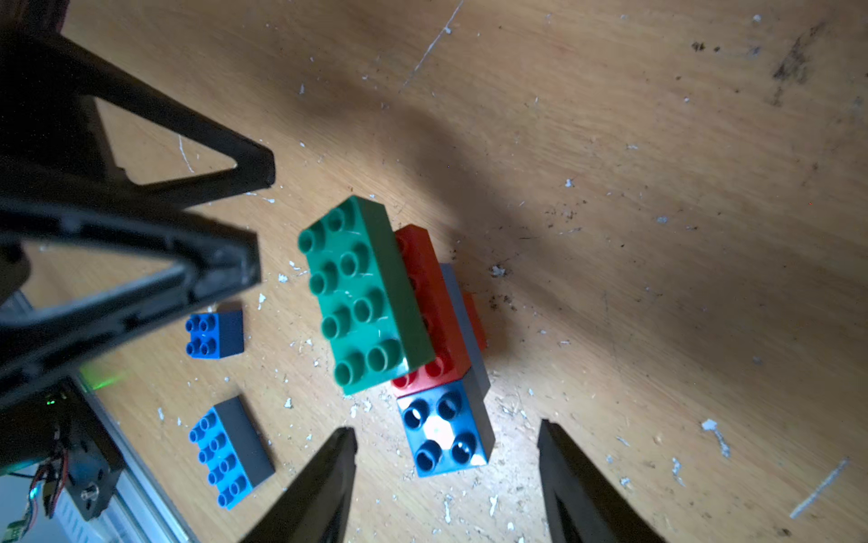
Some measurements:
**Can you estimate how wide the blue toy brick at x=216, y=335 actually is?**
3.8 cm

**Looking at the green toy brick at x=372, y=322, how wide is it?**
3.6 cm

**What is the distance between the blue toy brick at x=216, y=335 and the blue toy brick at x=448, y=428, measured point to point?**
20.0 cm

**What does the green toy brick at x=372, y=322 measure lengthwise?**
6.1 cm

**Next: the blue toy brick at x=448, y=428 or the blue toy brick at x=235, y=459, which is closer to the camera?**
The blue toy brick at x=448, y=428

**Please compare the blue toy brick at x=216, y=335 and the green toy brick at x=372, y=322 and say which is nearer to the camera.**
The green toy brick

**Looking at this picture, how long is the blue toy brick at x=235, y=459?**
6.3 cm

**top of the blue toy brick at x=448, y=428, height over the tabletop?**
6.4 cm

